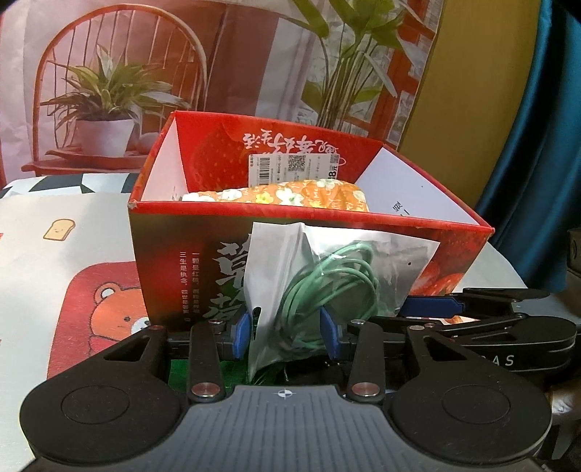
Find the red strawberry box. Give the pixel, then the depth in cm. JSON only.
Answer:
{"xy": [174, 262], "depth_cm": 14.1}

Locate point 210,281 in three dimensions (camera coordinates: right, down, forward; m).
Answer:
(-0.045, 0.021, 0.156)

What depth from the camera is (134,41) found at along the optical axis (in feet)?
1.150

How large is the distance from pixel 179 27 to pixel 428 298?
58.2cm

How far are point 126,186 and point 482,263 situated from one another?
648 mm

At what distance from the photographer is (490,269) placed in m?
0.415

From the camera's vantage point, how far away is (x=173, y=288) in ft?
0.501

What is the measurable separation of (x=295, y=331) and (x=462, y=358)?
97 mm

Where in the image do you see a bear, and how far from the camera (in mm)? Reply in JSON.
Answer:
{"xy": [101, 309], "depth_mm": 199}

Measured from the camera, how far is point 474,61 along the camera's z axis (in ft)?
1.524

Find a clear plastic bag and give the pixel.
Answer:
[283, 262]

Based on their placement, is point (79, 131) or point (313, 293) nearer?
point (313, 293)

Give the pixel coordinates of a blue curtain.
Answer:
(537,182)

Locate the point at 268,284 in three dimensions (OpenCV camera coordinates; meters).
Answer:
(-0.009, 0.020, 0.135)

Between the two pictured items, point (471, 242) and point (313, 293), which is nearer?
point (313, 293)

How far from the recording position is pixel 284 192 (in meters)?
0.290

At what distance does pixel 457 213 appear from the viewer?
0.257m

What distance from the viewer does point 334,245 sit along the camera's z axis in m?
0.152

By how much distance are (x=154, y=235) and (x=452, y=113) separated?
76.0 cm

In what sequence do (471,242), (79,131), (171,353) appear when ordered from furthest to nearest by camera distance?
(79,131) > (471,242) > (171,353)

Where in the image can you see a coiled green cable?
[334,275]

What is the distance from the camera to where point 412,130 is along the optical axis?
2.083 ft
